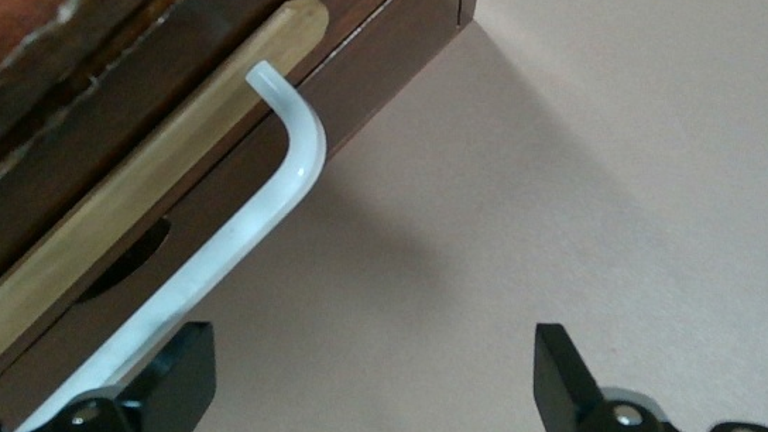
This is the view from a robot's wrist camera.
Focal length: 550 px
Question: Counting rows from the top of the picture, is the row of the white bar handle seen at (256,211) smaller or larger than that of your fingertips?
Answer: smaller

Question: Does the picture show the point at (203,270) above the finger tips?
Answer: yes

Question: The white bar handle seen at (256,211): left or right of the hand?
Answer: left

